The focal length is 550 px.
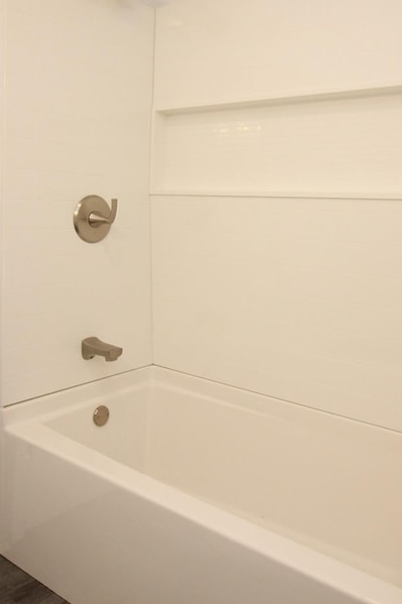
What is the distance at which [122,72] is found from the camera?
223cm

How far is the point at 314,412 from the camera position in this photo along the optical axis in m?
2.04

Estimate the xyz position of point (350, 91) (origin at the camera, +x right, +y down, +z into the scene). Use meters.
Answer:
(0.51, -0.72, 1.81)

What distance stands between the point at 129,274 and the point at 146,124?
0.66m

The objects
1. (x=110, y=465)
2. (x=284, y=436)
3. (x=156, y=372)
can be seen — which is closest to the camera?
(x=110, y=465)

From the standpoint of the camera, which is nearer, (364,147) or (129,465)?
(364,147)

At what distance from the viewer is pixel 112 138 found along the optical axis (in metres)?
2.25

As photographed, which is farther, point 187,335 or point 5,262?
point 187,335

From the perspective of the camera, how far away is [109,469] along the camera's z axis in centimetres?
170

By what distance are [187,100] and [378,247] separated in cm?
103

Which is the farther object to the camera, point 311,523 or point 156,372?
point 156,372

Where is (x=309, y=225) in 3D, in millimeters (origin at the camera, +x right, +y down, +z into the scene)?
(402, -284, 1989)

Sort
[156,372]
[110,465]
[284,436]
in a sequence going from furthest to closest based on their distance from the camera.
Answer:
[156,372] > [284,436] > [110,465]

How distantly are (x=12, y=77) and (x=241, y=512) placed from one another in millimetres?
1799

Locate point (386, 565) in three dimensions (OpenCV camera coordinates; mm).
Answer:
(606, 853, 1811)

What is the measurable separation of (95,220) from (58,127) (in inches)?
14.7

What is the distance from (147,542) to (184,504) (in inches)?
6.8

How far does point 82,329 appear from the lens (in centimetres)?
226

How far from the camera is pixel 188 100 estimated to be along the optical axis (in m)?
2.26

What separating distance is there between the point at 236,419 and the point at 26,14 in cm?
169

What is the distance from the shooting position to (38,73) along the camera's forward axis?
1.96 meters

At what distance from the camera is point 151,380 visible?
2.52 meters

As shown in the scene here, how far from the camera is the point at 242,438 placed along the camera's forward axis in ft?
7.28
